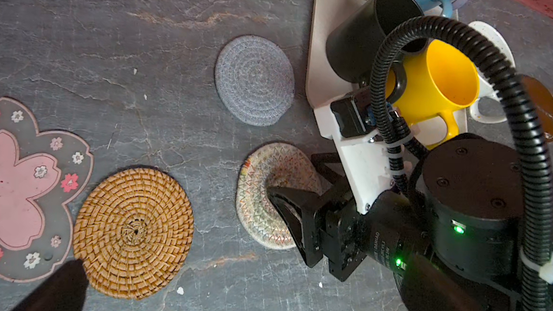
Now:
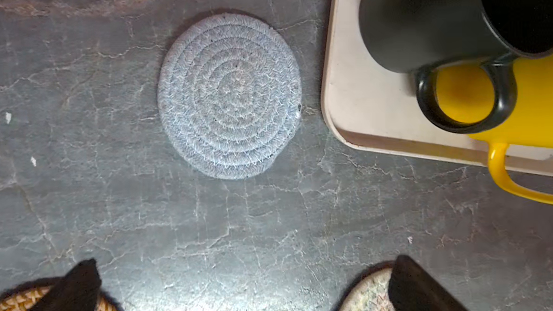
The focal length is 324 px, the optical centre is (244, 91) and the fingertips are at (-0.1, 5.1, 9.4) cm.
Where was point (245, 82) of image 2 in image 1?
[263, 72]
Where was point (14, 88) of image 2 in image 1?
[140, 56]
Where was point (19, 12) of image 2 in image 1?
[147, 20]
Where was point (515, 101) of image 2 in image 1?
[406, 84]
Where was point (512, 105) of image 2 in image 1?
[405, 86]
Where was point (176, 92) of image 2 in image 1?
[225, 71]
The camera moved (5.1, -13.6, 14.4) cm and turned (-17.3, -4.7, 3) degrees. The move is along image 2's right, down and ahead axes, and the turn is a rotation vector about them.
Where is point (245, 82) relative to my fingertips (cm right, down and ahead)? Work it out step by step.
In image 1: (263, 72)
Lens distortion: small
With the camera's turn undone = (263, 72) rotated by (17.3, 4.7, -3) degrees = (288, -34)
Disparity in y = -34 - 82 = -116 px
Pixels from centre = -34 - 91 = -125 px
Depth = (focal length × move down - pixels from centre × move ahead) / disparity = (324 × (-13.6) - (-125) × 14.4) / (-116) = (-4406.4 - (-1800)) / (-116) = -2606.4 / (-116) = 22.5 cm
Right of the camera = (x - centre x) × depth / focal length = (245 - 244) × 22.5 / 324 = 0.1 cm
Down from the camera = (y - centre y) × depth / focal length = (82 - 91) × 22.5 / 324 = -0.6 cm
From the fingertips = (right, down, depth) - fingertips = (0.1, -0.6, 22.5) - (-0.1, 5.1, 9.4) = (0.2, -5.7, 13.1) cm
Between the fingers? no
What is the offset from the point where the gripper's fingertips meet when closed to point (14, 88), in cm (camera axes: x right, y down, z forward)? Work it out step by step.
In image 1: (140, 56)
Lens distortion: small
With the camera's turn undone = (140, 56) rotated by (17.3, 4.7, -3) degrees = (157, -42)
Disparity in x = 157 - 14 = 143 px
Pixels from centre = 157 - 244 = -87 px
Depth = (focal length × move right - pixels from centre × move ahead) / disparity = (324 × 5.1 - (-87) × 14.4) / 143 = (1652.4 - (-1252.8)) / 143 = 2905.2 / 143 = 20.3 cm
Right of the camera = (x - centre x) × depth / focal length = (14 - 244) × 20.3 / 324 = -14.4 cm
Down from the camera = (y - centre y) × depth / focal length = (88 - 91) × 20.3 / 324 = -0.2 cm
From the fingertips = (right, down, depth) - fingertips = (-14.4, -0.2, 20.3) - (-0.1, 5.1, 9.4) = (-14.3, -5.3, 10.9) cm
Between the fingers? no
